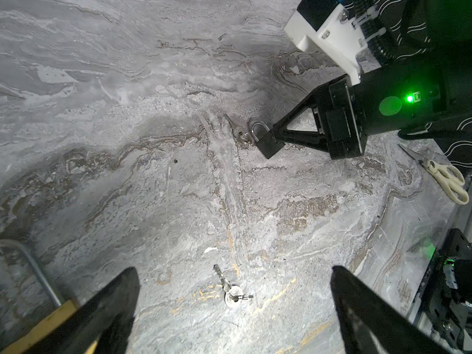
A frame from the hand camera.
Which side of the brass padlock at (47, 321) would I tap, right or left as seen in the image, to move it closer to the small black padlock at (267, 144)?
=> Left
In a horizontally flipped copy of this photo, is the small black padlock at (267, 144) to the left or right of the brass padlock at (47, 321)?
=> Left
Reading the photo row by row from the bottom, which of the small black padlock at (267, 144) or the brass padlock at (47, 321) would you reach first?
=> The brass padlock
